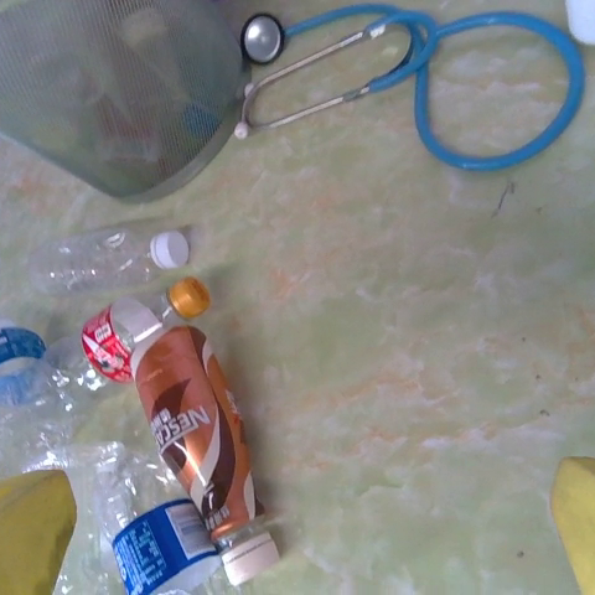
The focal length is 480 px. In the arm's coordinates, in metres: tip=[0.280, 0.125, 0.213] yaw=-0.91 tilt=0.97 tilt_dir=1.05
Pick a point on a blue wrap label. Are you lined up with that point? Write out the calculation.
Blue wrap label: pixel (165, 539)
Where the gripper would land if lowered vertically: (497, 506)
Offset right in the image ≈ -0.182 m
Offset up in the image ≈ -0.014 m
Image right, in the arm's axes = (cos(yaw), sin(yaw)) = (cos(-0.91), sin(-0.91)) = (0.614, -0.790)
Image up, in the arm's axes = (-sin(yaw), cos(yaw)) = (0.790, 0.614)
Move = offset right × image right + offset up × image up = -0.182 × (0.614, -0.790) + (-0.014) × (0.790, 0.614) = (-0.123, 0.135) m
New position = tip + move = (0.280, 0.125) + (-0.123, 0.135) = (0.157, 0.260) m
Distance to move = √((-0.123)² + 0.135²) = 0.183 m
Lined up (within 0.02 m)? 0.183 ≥ 0.02, so no
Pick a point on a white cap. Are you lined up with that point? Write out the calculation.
White cap: pixel (170, 244)
Where the gripper would land if lowered vertically: (497, 506)
Offset right in the image ≈ -0.222 m
Offset up in the image ≈ 0.210 m
Image right, in the arm's axes = (cos(yaw), sin(yaw)) = (cos(-0.91), sin(-0.91)) = (0.614, -0.790)
Image up, in the arm's axes = (-sin(yaw), cos(yaw)) = (0.790, 0.614)
Move = offset right × image right + offset up × image up = -0.222 × (0.614, -0.790) + 0.210 × (0.790, 0.614) = (0.030, 0.304) m
New position = tip + move = (0.280, 0.125) + (0.030, 0.304) = (0.310, 0.429) m
Distance to move = √(0.030² + 0.304²) = 0.305 m
Lined up (within 0.02 m)? 0.305 ≥ 0.02, so no
